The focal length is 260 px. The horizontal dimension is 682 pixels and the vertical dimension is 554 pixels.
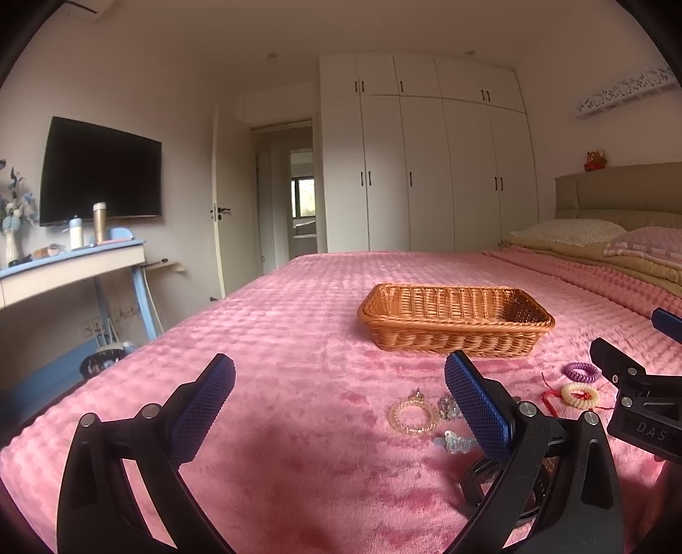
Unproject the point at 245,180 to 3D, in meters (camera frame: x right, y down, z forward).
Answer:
(-1.066, -1.131, 2.640)

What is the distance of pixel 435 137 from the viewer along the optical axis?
6.425 ft

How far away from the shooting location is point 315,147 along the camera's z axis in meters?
2.529

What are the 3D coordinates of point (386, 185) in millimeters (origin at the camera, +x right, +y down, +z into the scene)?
(388, -816, 2100)

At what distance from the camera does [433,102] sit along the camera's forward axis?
1.879 metres

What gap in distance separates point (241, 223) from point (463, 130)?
2407mm

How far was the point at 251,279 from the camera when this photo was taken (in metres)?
2.886

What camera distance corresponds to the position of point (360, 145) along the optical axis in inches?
80.37

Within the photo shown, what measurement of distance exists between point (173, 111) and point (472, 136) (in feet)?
8.385

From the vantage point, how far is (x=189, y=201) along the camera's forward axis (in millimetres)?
1821

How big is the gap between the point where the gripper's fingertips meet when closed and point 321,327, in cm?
33.1

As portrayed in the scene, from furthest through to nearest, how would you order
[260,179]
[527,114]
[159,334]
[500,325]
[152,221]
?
[260,179]
[527,114]
[152,221]
[159,334]
[500,325]

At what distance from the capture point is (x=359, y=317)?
0.352 meters

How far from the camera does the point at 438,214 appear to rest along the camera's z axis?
211.4 centimetres

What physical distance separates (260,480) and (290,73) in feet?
10.396

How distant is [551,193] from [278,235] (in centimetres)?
371.1

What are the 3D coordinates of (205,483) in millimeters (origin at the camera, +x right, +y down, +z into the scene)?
(-104, 155, 137)

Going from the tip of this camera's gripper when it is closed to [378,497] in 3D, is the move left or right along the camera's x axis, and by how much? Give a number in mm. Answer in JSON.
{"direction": "right", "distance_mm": 26}

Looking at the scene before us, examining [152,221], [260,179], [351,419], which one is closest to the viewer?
[351,419]

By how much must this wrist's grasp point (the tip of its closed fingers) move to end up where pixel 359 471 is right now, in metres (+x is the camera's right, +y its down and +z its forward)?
(0.015, 0.111, 0.033)

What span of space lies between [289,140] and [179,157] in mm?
2280

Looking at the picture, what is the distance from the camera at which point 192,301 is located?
1876 mm

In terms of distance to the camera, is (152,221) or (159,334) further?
(152,221)

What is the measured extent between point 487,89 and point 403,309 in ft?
8.779

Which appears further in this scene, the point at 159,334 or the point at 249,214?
the point at 249,214

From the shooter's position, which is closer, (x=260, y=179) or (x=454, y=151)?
(x=454, y=151)

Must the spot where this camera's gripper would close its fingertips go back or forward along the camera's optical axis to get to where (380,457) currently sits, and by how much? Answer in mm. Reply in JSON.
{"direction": "forward", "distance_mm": 45}
